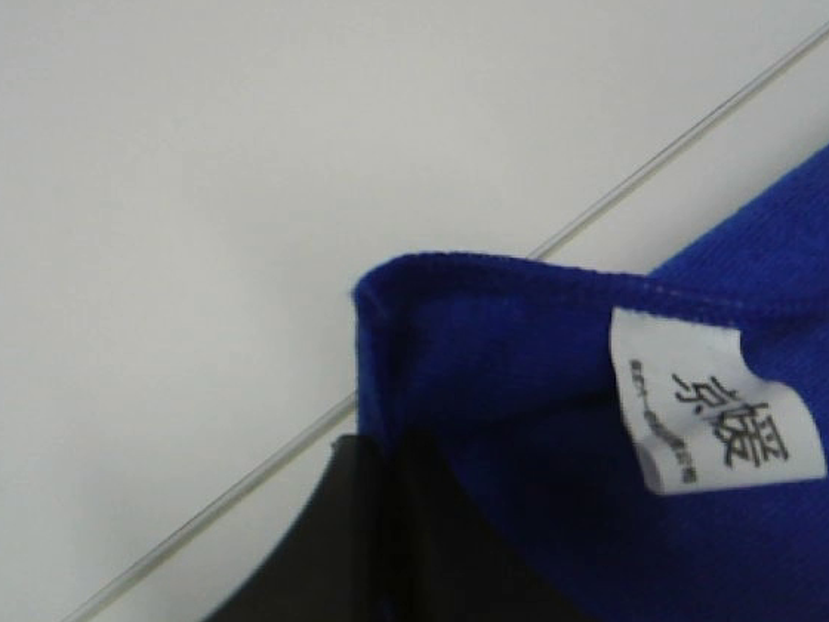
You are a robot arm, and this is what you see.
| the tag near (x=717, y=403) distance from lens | 15.6 cm |
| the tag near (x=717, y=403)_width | 3.5 cm |
